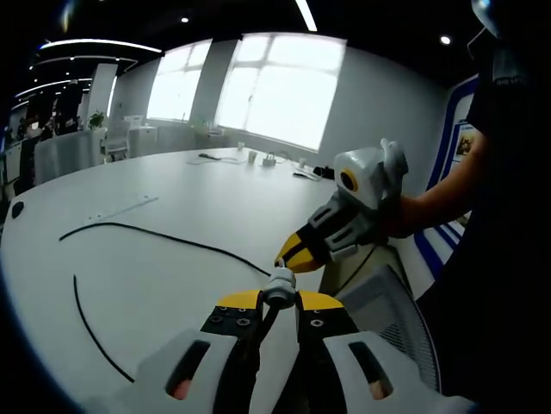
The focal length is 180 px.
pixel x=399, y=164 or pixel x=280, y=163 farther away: pixel x=280, y=163
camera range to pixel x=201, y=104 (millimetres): 2785
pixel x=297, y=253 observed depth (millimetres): 233
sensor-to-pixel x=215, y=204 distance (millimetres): 617
